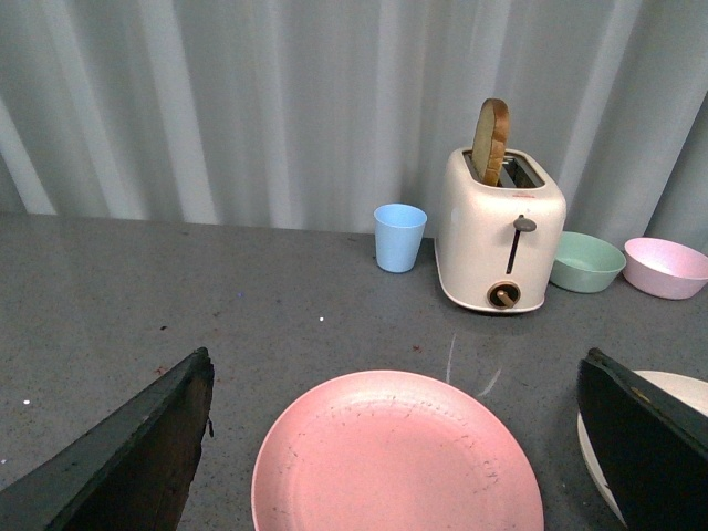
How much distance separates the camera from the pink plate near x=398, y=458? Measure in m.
It's about 0.39 meters away.
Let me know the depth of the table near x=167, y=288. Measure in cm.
It's about 62 centimeters away.
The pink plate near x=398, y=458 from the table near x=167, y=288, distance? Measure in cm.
Approximately 40 centimeters.
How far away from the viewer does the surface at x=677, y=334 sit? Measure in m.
Around 0.56 meters.
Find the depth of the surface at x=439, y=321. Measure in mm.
Roughly 568 millimeters.
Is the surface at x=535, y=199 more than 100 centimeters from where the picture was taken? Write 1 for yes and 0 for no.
0
